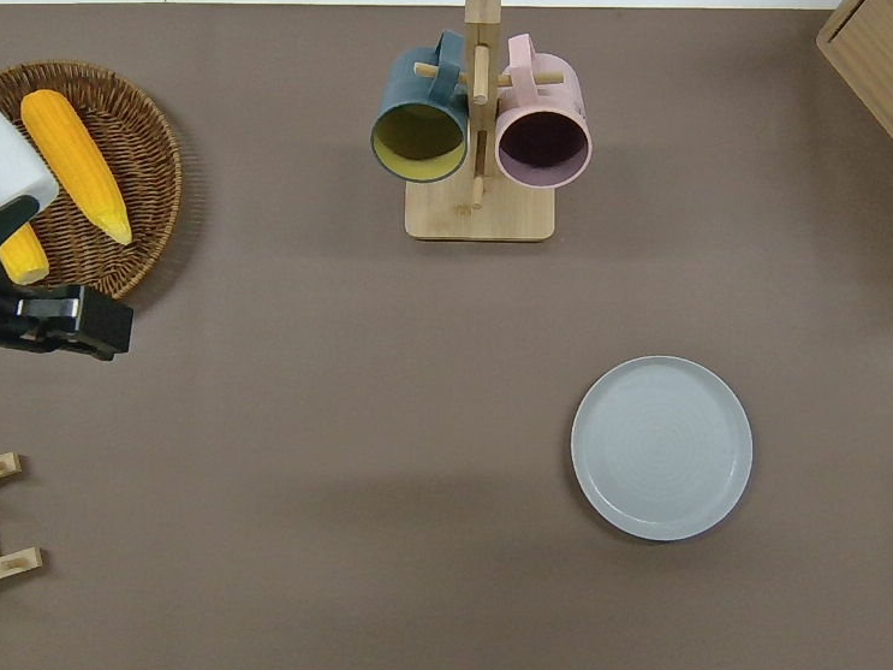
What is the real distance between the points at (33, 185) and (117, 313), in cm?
14.0
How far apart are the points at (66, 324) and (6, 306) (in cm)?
2.9
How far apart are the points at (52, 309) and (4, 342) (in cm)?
3.5
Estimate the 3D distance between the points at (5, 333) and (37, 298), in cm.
2.9
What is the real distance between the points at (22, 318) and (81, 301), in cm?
2.9
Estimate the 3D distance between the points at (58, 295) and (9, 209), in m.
0.127
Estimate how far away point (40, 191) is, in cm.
37.1
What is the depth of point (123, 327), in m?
0.491
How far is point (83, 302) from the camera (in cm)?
44.5
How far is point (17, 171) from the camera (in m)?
0.365
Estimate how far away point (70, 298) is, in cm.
44.5
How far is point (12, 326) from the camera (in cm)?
44.3
